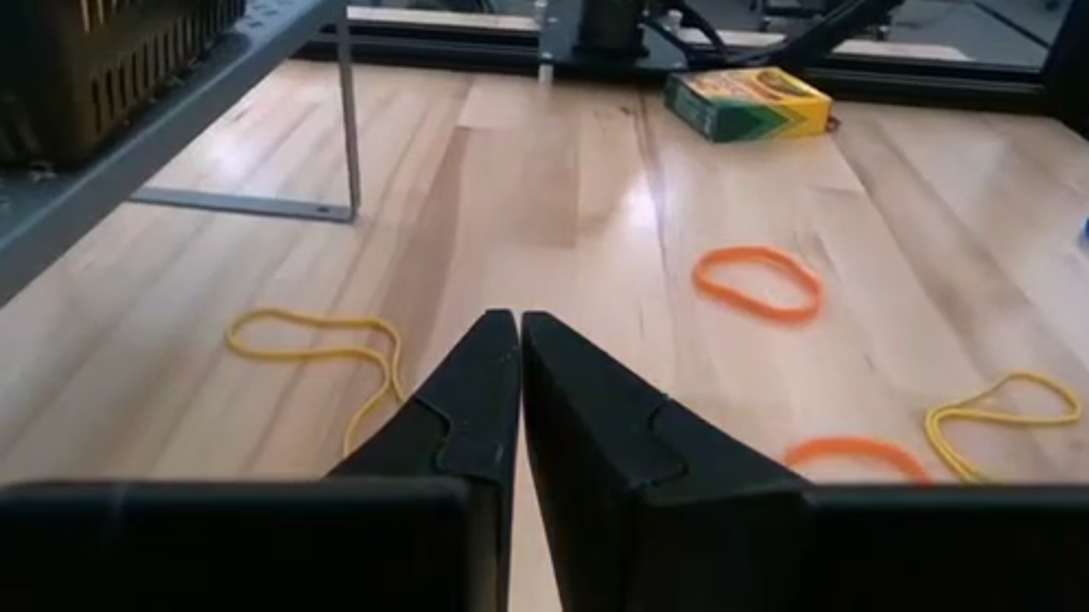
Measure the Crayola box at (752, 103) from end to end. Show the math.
True size ≈ 11.1 cm
Endpoints: (672, 109), (829, 98)
Apparent size = sqrt((829 - 672)^2 + (109 - 98)^2) = 157 px
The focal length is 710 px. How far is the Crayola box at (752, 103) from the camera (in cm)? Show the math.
Distance = focal length * true size / apparent size = 710 * 11.1 / 157 = 50.2 cm
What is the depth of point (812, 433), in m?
0.281
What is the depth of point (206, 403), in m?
0.290
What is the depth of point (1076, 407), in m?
0.295
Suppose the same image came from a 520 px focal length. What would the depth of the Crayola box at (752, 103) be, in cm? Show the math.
Distance = focal length * true size / apparent size = 520 * 11.1 / 157 = 36.8 cm
